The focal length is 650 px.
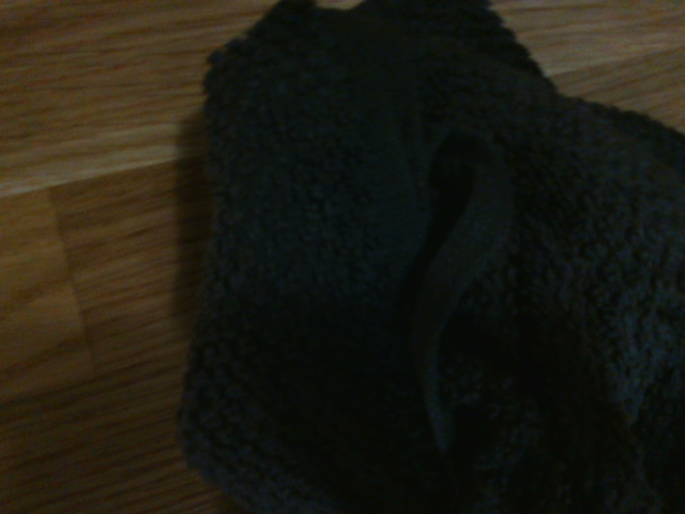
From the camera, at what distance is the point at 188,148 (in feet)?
0.602

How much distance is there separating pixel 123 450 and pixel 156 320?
35 millimetres

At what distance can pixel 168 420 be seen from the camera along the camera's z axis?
17.7 centimetres

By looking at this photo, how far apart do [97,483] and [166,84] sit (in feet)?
0.362

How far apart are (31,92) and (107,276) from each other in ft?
0.180

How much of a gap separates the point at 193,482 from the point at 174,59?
11.7 cm

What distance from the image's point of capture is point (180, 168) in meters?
0.183

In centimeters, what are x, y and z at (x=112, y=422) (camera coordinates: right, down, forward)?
(-6.2, 4.6, 17.5)

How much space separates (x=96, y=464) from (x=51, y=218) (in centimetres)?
6.7

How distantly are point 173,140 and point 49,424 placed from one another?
0.083 m

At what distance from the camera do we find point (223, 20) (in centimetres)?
18.7

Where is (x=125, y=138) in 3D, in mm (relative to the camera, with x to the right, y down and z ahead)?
(-61, -31, 182)

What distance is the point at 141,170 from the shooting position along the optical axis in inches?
7.14

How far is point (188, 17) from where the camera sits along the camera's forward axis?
0.610 ft

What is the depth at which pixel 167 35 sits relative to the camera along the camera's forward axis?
0.185m

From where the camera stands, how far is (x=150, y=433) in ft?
0.578

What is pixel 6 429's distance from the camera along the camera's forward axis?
0.172 meters

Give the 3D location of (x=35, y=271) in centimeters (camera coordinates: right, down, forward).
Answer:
(-8.3, 0.6, 17.6)
